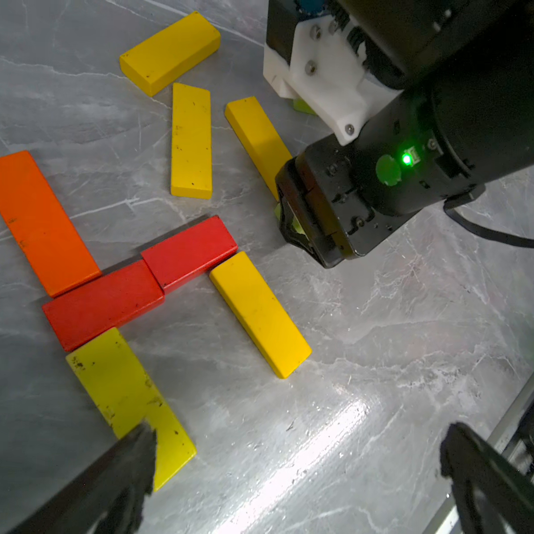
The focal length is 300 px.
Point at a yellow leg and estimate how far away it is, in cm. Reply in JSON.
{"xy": [259, 314], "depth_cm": 21.9}
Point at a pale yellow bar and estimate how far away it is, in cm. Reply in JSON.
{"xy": [130, 401], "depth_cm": 17.7}
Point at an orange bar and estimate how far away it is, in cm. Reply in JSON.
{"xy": [32, 221], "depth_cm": 18.2}
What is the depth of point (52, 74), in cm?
22.5
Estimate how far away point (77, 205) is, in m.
0.21
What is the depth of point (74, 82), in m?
0.23
